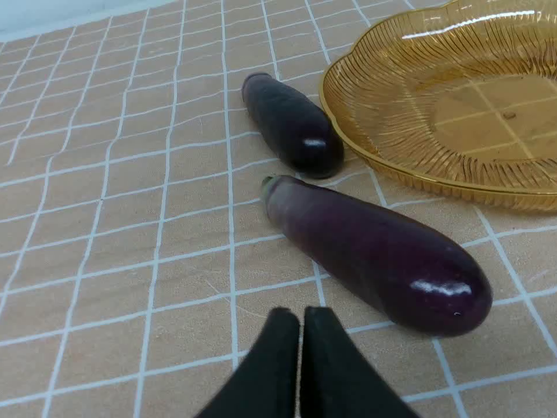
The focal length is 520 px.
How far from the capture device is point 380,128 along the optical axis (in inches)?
14.67

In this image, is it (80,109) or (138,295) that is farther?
(80,109)

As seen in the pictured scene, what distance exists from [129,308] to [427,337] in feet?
0.54

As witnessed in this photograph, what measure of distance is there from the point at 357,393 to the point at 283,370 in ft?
0.04

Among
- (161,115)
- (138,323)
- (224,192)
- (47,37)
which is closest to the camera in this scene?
(138,323)

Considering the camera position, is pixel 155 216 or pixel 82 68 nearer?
pixel 155 216

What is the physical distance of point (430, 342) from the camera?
9.57 inches

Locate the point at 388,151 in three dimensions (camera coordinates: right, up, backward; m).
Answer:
(0.074, 0.039, -0.351)

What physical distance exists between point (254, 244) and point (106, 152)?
184mm

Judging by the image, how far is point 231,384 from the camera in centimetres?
8.3

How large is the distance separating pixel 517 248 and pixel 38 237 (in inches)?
12.01

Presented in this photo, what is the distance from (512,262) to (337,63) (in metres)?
0.19

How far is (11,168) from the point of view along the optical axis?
44.4 cm

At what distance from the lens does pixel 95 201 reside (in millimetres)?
384

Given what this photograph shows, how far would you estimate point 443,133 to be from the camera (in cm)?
35.7

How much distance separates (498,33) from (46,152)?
37.7 cm

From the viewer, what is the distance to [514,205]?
0.27 m

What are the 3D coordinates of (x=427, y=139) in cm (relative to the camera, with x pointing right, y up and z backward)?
(10.2, 4.8, -35.6)

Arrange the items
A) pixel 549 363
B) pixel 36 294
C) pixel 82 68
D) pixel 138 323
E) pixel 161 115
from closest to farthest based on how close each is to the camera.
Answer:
pixel 549 363
pixel 138 323
pixel 36 294
pixel 161 115
pixel 82 68

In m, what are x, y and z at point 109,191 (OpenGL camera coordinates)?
(-0.125, 0.013, -0.390)

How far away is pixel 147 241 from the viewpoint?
339mm

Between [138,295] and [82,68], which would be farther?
[82,68]

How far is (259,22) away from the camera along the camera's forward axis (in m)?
0.57
